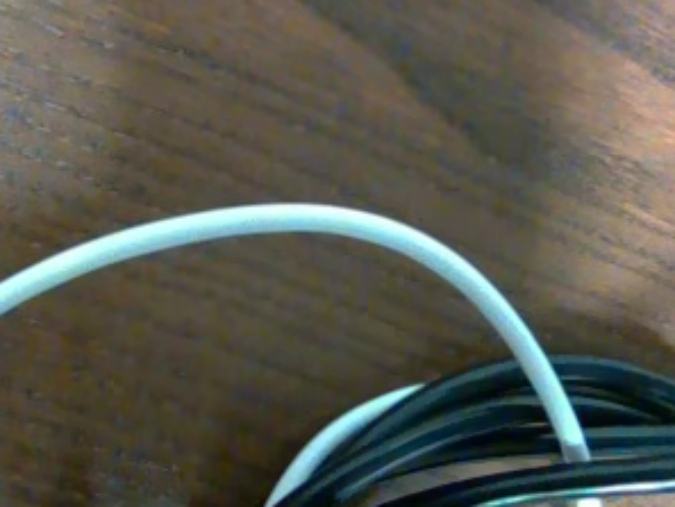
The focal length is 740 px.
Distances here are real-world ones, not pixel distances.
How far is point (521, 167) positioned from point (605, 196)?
0.045ft

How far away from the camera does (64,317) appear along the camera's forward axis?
0.088 m

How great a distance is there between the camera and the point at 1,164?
3.32 inches

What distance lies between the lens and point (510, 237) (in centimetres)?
10.8

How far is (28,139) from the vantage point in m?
0.085

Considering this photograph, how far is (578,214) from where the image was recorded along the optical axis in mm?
111

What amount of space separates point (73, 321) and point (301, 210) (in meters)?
0.033

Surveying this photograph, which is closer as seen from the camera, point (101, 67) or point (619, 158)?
point (101, 67)

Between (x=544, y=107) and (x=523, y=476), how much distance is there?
0.165 feet

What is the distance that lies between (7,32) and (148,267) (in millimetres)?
33

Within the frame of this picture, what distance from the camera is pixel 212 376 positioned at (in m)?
0.096

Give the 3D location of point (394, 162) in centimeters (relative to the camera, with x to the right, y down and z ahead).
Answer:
(0.7, -1.2, 10.1)

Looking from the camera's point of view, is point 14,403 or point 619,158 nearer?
point 14,403

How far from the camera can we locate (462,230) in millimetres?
106

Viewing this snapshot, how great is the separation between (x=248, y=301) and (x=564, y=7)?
5.7 cm

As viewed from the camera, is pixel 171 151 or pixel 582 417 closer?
pixel 171 151

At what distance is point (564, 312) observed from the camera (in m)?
0.112

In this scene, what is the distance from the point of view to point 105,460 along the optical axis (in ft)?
0.301

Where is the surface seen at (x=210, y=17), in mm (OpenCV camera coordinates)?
(-16, -29, 91)

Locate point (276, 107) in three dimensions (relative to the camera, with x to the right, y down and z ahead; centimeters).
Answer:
(-0.8, -1.8, 9.5)

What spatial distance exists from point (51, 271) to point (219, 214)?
0.022m
